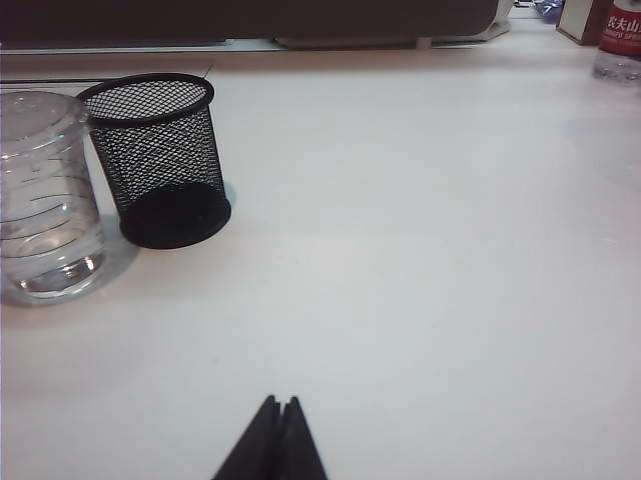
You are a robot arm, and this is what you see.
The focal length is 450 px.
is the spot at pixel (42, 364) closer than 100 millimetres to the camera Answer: no
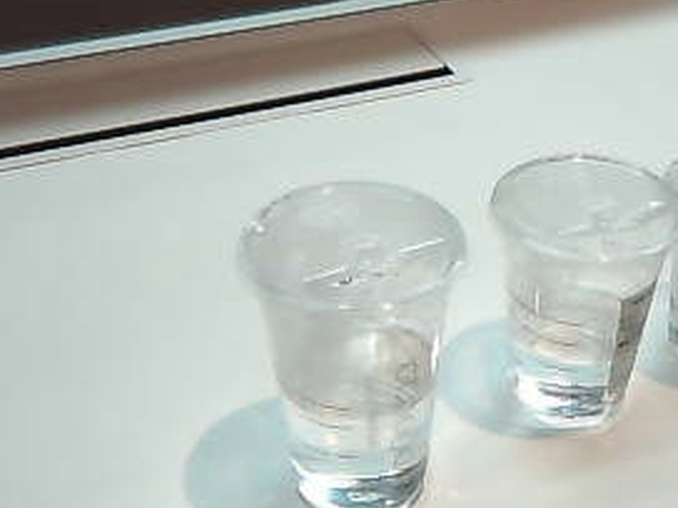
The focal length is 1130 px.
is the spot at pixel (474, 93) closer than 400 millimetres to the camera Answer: no
